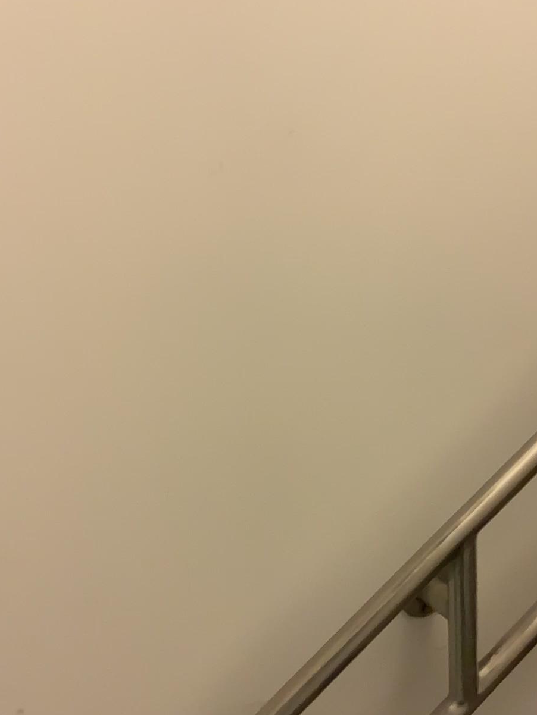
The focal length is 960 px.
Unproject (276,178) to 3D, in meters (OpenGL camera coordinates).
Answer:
(0.01, 0.18, -0.99)

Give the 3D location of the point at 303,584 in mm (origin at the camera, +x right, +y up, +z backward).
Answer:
(40, -259, -1082)

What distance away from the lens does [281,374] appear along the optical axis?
3.36 ft

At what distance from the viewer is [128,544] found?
987 mm

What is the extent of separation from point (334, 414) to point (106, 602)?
314mm

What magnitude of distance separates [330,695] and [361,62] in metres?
0.72

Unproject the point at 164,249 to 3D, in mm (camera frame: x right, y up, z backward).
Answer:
(-102, 106, -949)

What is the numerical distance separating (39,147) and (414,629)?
0.70m

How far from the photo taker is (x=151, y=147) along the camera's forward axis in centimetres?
93

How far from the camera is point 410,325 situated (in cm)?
108

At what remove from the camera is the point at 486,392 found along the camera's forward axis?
1138 millimetres

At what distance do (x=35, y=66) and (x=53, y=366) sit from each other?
273 millimetres

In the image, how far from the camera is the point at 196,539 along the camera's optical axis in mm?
1017

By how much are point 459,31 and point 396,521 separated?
557 mm

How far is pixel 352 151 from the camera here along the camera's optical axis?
101 centimetres

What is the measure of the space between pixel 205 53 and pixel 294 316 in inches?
11.0

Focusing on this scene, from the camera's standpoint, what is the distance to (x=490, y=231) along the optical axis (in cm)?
110

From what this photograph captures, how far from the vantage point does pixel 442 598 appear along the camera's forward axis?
110 cm
